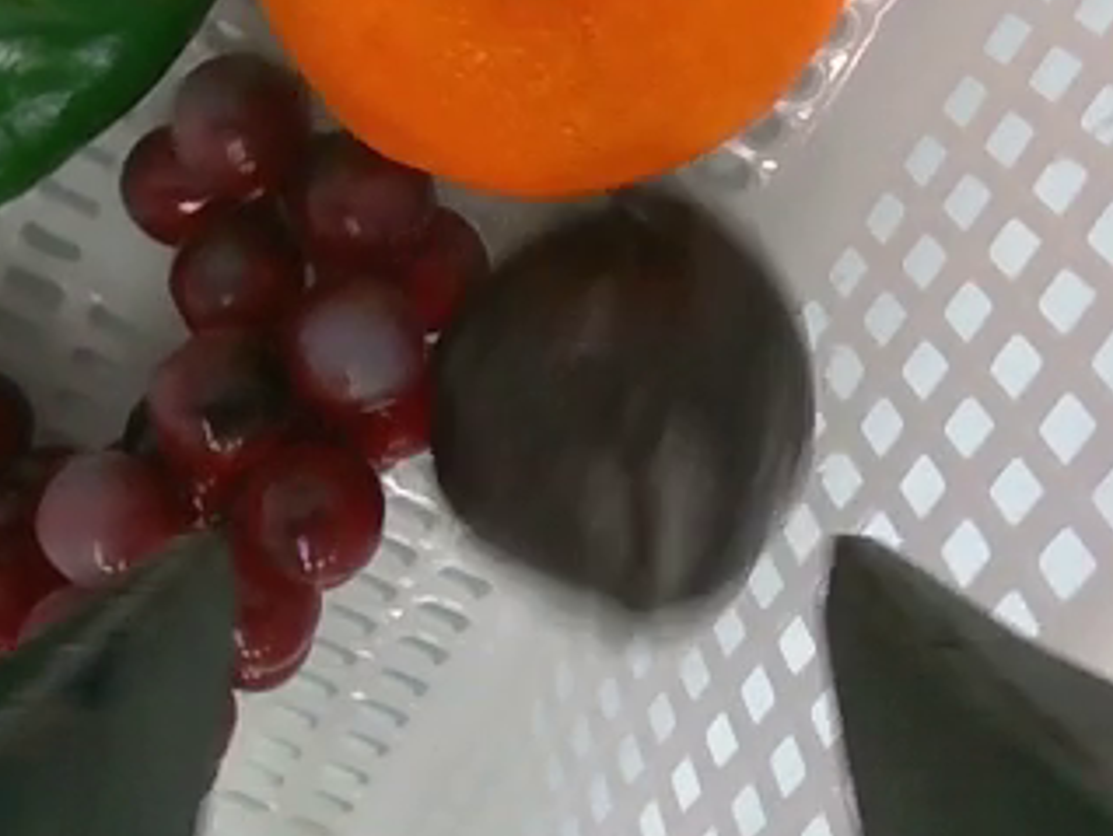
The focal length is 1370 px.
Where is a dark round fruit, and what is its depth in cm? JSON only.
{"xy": [628, 400], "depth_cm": 18.7}
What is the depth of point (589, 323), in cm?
19.0
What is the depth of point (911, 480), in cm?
19.2
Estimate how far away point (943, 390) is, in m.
0.192
